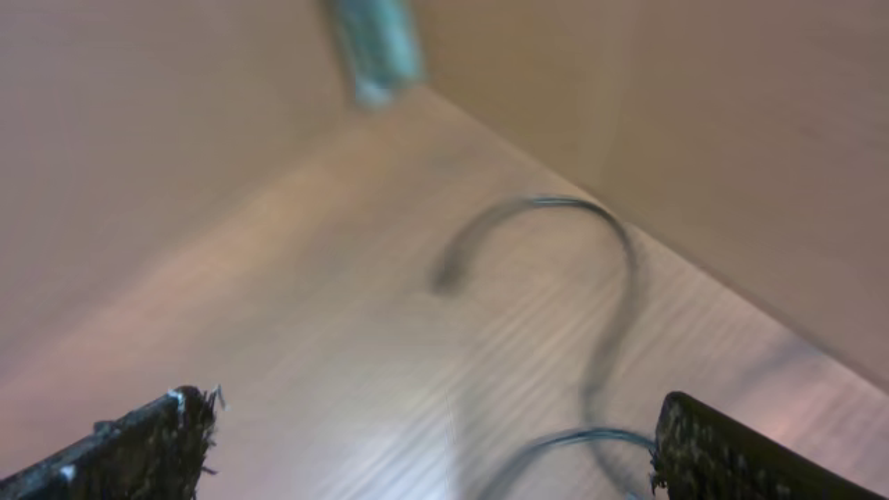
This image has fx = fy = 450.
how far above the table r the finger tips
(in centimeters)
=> Approx. 19.3 centimeters.
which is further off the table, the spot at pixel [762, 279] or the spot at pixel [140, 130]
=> The spot at pixel [140, 130].
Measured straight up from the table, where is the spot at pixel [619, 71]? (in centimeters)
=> Approx. 11.1 centimeters.
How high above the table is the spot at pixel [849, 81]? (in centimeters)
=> Approx. 15.4 centimeters.
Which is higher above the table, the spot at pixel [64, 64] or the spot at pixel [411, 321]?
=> The spot at pixel [64, 64].
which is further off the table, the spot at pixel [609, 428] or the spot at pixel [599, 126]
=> The spot at pixel [599, 126].
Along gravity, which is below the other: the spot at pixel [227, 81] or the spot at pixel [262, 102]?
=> The spot at pixel [262, 102].
